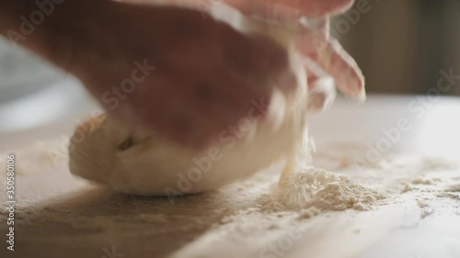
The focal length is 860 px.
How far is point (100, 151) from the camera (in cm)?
73.5
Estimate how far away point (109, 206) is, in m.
0.736
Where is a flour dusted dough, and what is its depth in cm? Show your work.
Location: (181, 164)
Endpoints: (71, 172), (306, 106)
Apparent size = √((306 - 71)² + (172 - 106)²) = 244 px
Physical size ≈ 20.8 cm
Depth = focal length · physical size / apparent size = 860 · 20.8 / 244 = 73.3 cm
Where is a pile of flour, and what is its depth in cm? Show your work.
Location: (325, 191)
Endpoints: (279, 186), (384, 197)
Apparent size = √((384 - 279)² + (197 - 186)²) = 106 px
Physical size ≈ 9.1 cm
Depth = focal length · physical size / apparent size = 860 · 9.1 / 106 = 73.8 cm
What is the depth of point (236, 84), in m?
0.659
